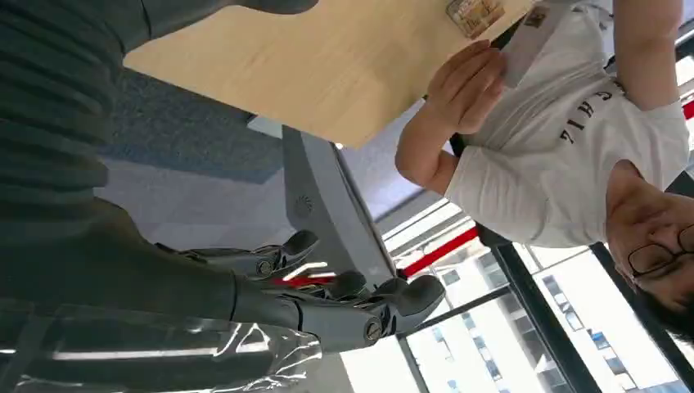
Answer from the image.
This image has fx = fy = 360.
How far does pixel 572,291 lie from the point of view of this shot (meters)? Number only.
3.095
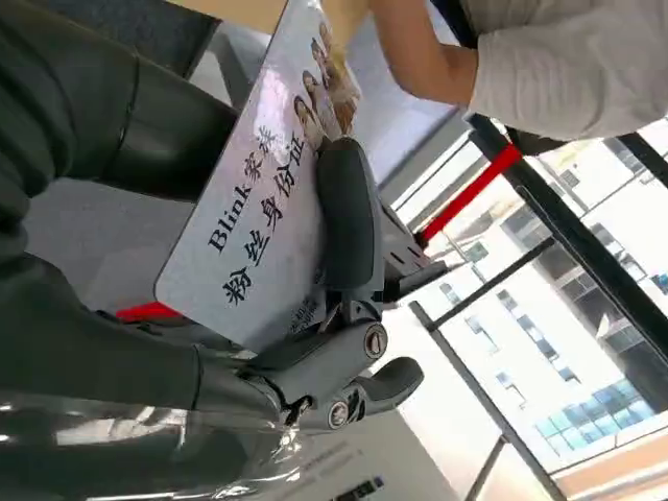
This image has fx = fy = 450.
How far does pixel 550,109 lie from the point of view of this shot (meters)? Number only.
0.701
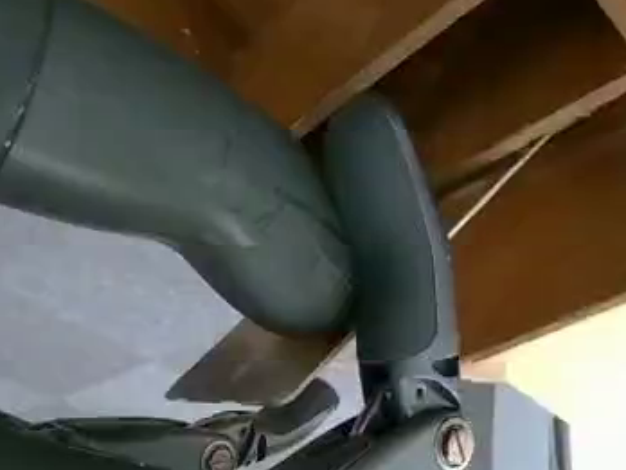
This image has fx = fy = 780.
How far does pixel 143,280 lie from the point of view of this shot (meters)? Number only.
2.006
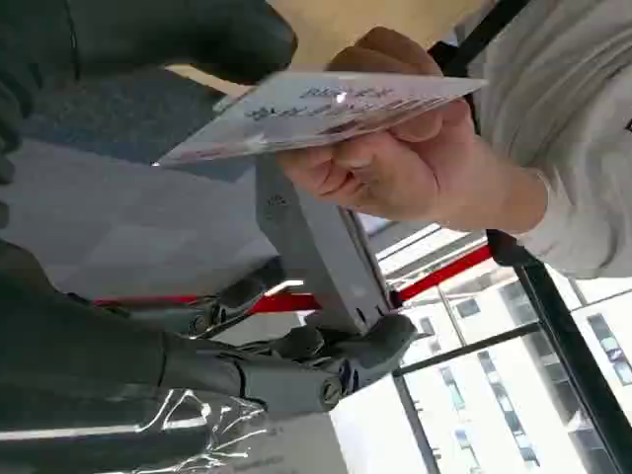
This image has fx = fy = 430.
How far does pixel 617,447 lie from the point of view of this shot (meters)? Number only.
2.776
